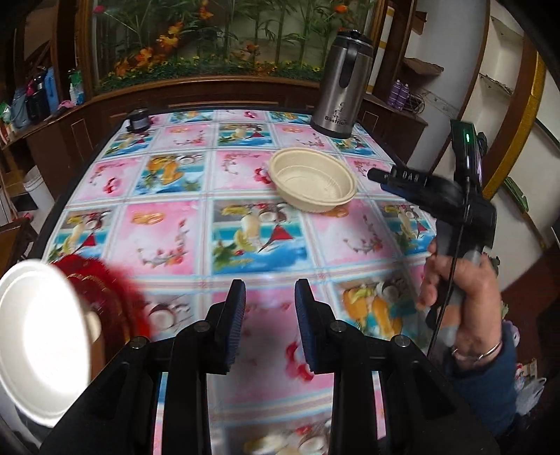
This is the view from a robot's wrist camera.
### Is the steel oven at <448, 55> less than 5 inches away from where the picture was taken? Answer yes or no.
I can't find the steel oven in this picture.

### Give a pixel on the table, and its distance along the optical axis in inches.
<175, 228>, 11.2 inches

